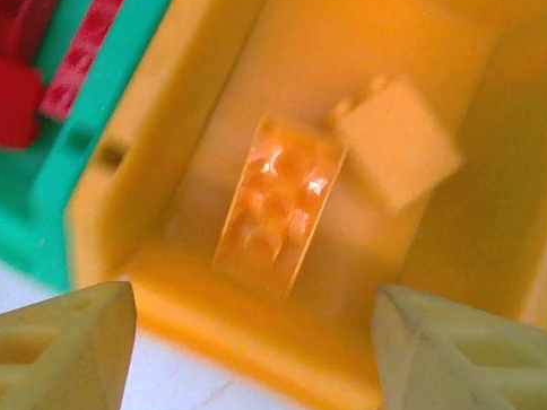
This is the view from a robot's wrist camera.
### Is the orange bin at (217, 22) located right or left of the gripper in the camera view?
Left

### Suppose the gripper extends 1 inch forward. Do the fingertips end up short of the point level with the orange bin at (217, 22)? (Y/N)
Y

